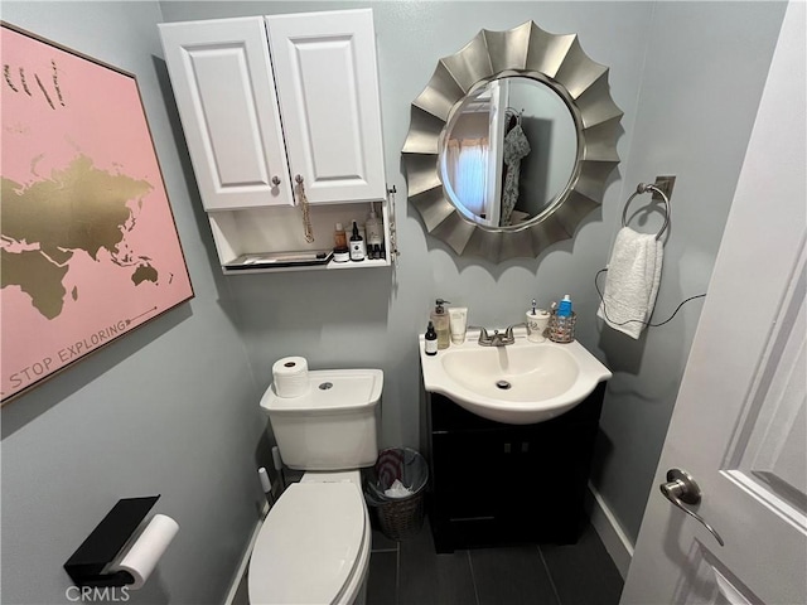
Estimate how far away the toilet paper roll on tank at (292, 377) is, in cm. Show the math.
Endpoints: (290, 356), (290, 398)
Physical span ~ 16.7 cm
Span in the image = 398 - 356 = 42 px
Focal length ~ 330 px
Distance = focal length * physical span / span in the image = 330 * 16.7 / 42 = 131.2 cm
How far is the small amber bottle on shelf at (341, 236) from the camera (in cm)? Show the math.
Endpoints: (340, 222), (340, 250)
Physical span ~ 10.5 cm
Span in the image = 250 - 222 = 28 px
Distance = focal length * physical span / span in the image = 330 * 10.5 / 28 = 123.8 cm
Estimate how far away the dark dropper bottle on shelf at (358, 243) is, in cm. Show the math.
Endpoints: (354, 220), (359, 261)
Physical span ~ 15.1 cm
Span in the image = sqrt((359 - 354)**2 + (261 - 220)**2) = 41 px
Distance = focal length * physical span / span in the image = 330 * 15.1 / 41 = 121.5 cm
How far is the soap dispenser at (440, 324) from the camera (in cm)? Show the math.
Endpoints: (436, 299), (447, 348)
Physical span ~ 20.5 cm
Span in the image = sqrt((447 - 436)**2 + (348 - 299)**2) = 50 px
Distance = focal length * physical span / span in the image = 330 * 20.5 / 50 = 135.3 cm
